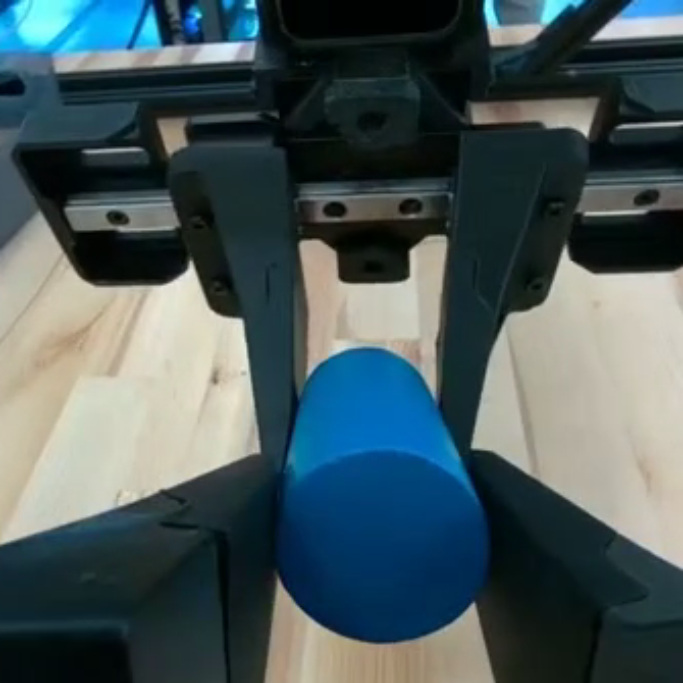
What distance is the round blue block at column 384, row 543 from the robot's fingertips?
21 millimeters.
